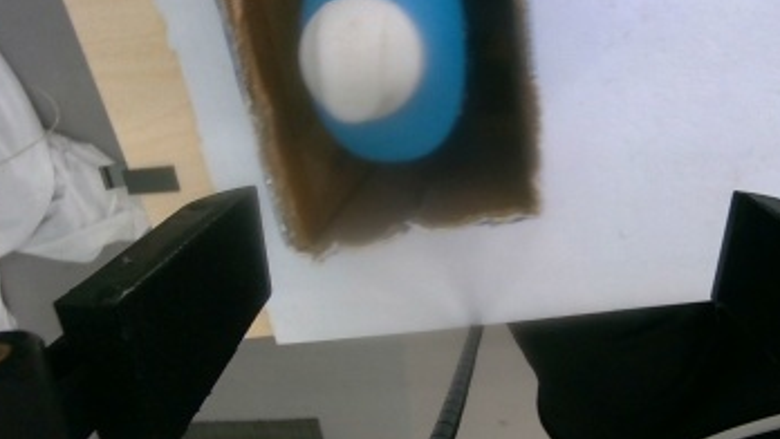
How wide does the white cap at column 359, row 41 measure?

3.2 cm.

